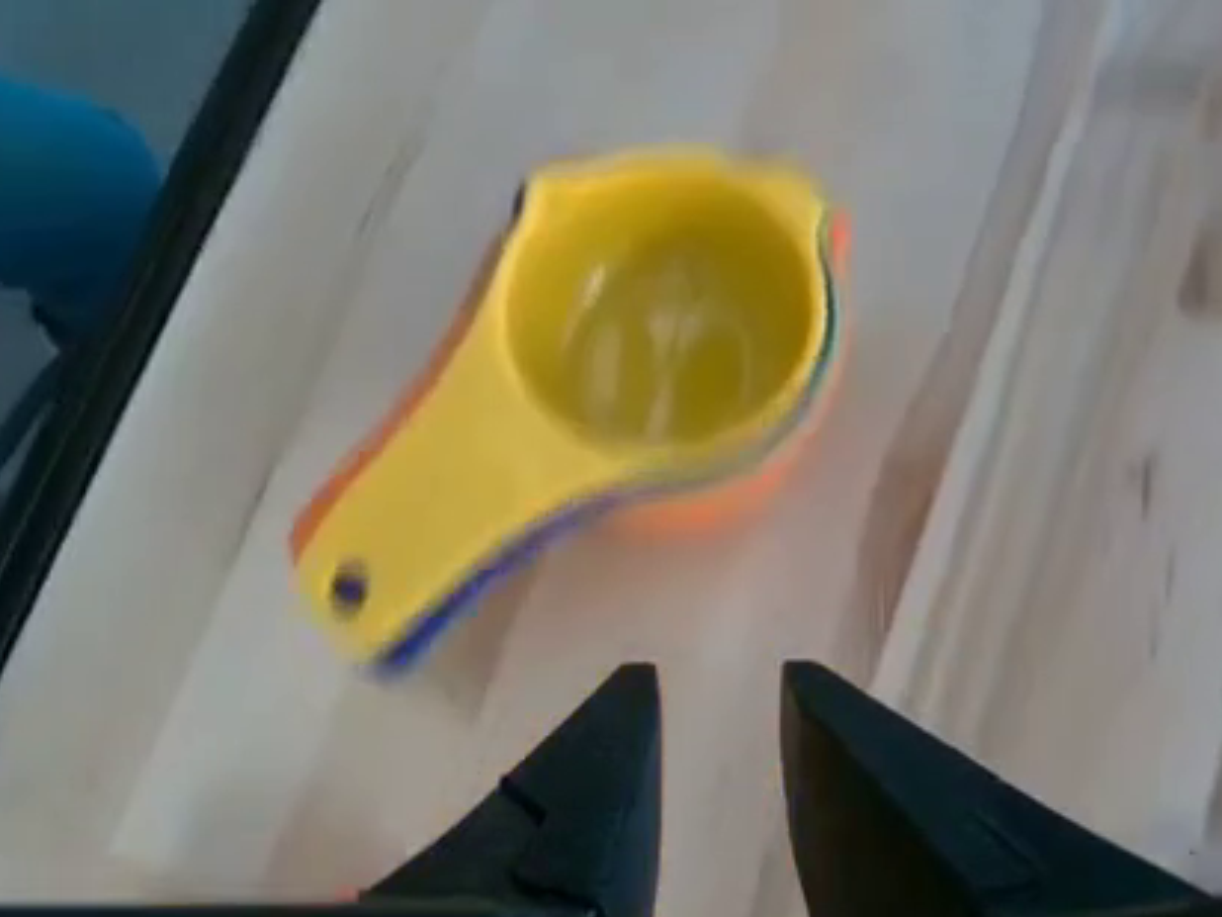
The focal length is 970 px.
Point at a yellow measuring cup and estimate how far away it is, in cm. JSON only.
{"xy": [624, 387], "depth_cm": 23.6}
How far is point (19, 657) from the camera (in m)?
0.270
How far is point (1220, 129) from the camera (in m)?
0.271
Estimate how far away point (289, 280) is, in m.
0.285
